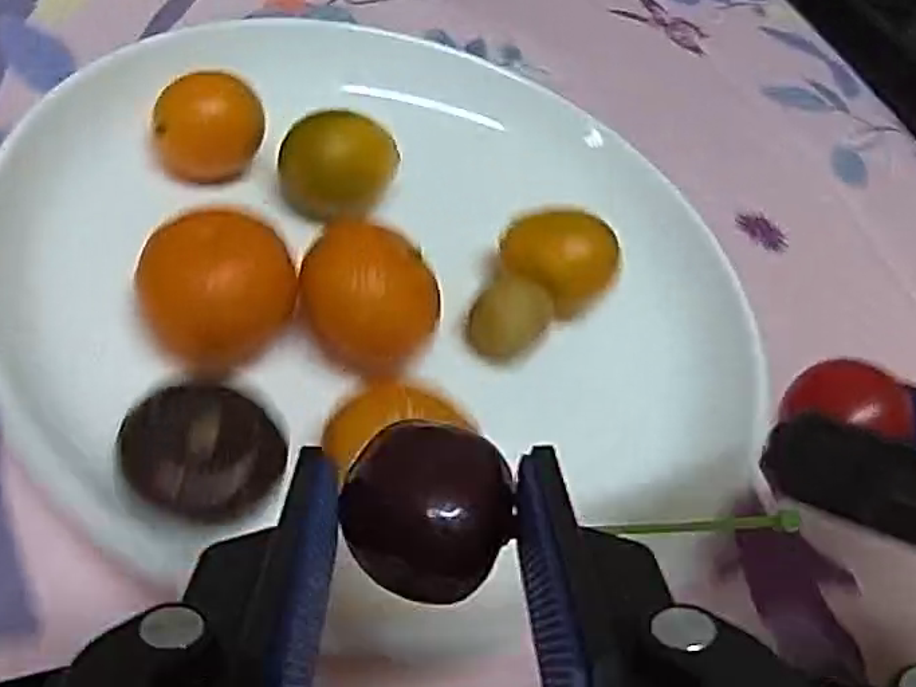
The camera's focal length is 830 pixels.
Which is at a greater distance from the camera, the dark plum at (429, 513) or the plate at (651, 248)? the plate
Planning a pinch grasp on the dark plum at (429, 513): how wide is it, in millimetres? about 26 mm
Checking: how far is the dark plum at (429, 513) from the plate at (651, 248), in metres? about 0.218 m
